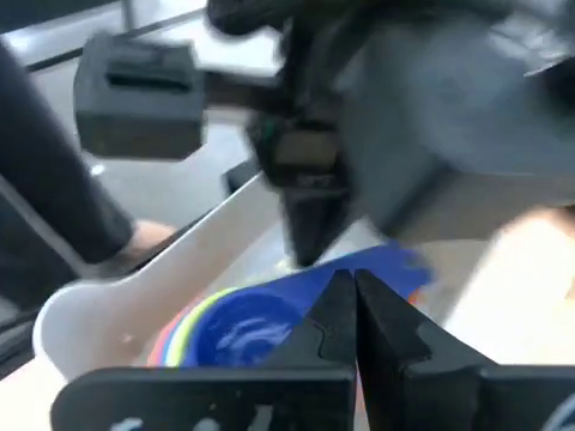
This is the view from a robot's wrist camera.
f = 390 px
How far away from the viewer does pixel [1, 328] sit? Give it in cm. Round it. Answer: Somewhere near 23 cm.
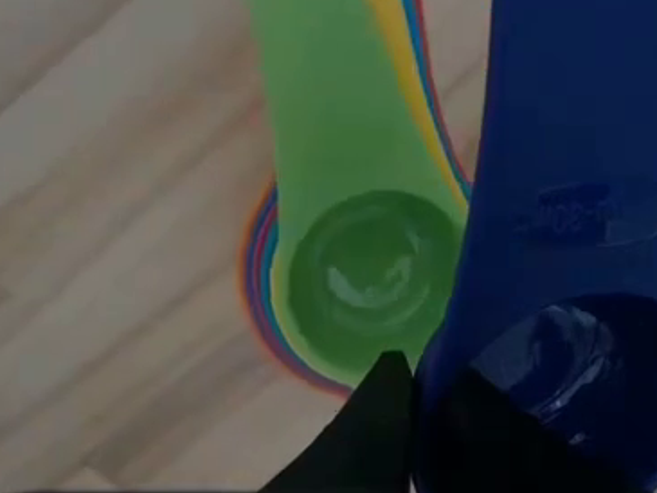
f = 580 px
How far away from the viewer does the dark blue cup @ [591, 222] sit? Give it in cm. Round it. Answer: Somewhere near 9 cm.
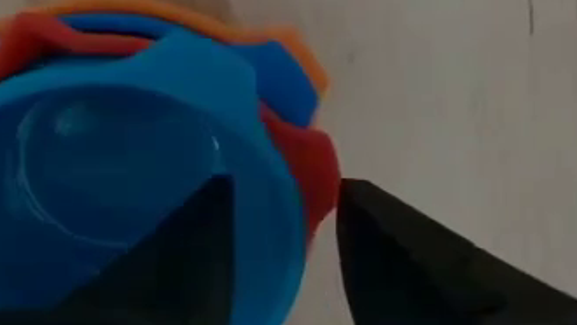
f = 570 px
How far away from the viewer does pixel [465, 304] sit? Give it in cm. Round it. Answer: Somewhere near 6 cm.
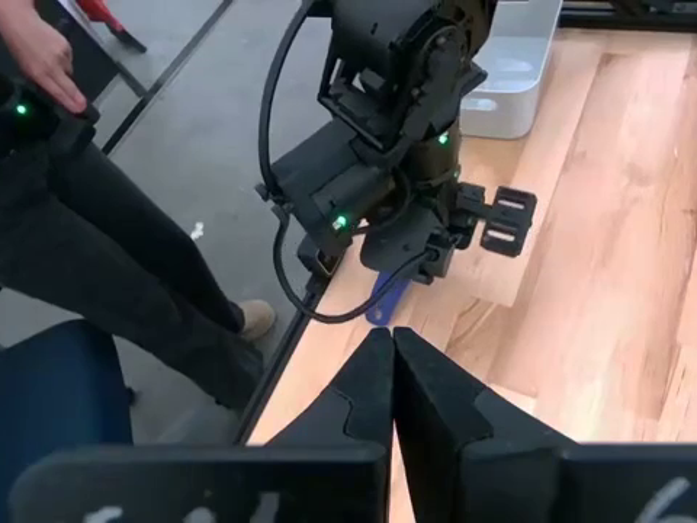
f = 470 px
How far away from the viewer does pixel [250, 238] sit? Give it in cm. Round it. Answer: Somewhere near 171 cm.
